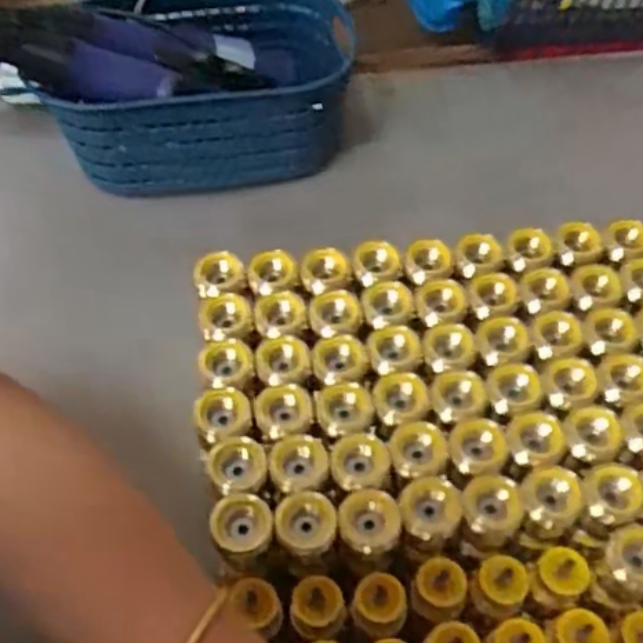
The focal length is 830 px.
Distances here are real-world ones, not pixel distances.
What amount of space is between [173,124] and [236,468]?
26.4 centimetres

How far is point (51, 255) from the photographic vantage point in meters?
0.684

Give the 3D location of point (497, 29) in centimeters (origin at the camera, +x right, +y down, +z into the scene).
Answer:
(15.0, -24.8, 70.3)

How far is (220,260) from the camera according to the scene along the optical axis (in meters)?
0.499

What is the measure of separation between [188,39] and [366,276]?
0.847 feet

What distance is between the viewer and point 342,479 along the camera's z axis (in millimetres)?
423

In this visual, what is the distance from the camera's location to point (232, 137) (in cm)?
58.8

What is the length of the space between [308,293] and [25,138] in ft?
0.968

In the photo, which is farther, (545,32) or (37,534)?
(545,32)

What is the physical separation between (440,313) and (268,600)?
18.9cm

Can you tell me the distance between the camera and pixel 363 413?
1.471 feet

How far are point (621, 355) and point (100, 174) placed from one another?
0.389 metres

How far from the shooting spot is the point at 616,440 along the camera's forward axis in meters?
0.438

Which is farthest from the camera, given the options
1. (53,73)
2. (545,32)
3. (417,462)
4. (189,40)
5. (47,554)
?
(545,32)

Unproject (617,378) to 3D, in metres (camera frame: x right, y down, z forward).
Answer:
(0.167, 0.032, 0.464)

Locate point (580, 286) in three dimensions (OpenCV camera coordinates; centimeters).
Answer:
(15.6, -2.1, 49.6)

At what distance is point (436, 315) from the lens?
0.482 meters

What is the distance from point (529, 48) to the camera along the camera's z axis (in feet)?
2.392

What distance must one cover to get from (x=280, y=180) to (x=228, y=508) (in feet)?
0.999

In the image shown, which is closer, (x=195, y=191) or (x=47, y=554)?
(x=47, y=554)

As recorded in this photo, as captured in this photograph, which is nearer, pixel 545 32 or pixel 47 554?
pixel 47 554

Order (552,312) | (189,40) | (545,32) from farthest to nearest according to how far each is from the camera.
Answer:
(545,32), (189,40), (552,312)

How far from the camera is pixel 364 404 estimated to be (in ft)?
1.471
